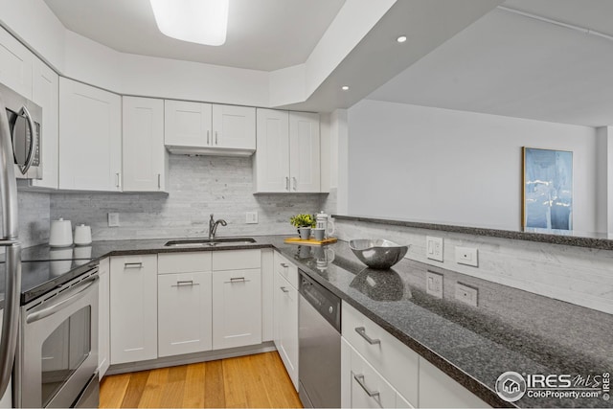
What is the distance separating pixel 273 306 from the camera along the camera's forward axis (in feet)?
7.95

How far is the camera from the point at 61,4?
6.19ft

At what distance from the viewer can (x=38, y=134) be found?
167cm

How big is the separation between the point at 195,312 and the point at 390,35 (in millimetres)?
2257

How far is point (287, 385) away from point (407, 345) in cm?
159

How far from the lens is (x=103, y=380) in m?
2.09

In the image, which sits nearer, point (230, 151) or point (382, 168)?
point (230, 151)

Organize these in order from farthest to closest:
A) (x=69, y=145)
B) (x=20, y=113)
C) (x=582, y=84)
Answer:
(x=582, y=84)
(x=69, y=145)
(x=20, y=113)

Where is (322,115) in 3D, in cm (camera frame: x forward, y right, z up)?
(302, 16, 89)

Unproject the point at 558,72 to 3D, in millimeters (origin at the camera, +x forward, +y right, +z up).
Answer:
(2814, 2364, 1238)

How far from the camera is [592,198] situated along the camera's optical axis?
473 centimetres

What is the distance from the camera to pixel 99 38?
2.25 m

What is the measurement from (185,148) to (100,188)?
0.72 metres

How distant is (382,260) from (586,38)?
244cm

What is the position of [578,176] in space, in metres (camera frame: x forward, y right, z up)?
(4.62, 4.19, 0.43)

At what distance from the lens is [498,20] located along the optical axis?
1.99 metres

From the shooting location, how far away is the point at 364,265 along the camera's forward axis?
5.20 ft

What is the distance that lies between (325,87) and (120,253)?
194 cm

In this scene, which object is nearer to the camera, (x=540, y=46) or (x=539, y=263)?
(x=539, y=263)

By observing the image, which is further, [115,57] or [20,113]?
[115,57]

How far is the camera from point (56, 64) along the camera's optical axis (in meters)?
2.03

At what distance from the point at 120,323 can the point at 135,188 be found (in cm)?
104

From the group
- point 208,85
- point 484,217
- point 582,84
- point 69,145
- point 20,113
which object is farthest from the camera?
point 484,217
